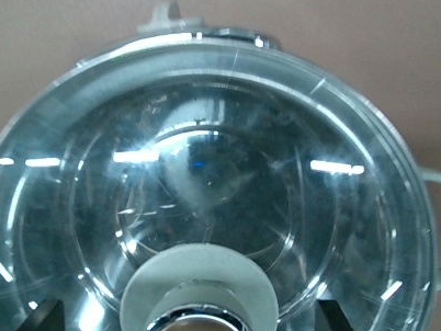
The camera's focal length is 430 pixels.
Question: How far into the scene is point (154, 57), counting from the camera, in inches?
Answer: It's 7.4 inches away.

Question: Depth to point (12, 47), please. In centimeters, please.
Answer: Maybe 31.7 centimeters.

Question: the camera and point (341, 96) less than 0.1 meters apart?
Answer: no

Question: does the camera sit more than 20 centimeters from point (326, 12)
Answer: yes

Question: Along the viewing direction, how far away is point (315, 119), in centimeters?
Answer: About 20.1 centimeters from the camera.

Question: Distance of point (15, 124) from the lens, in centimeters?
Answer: Maybe 19.8 centimeters.

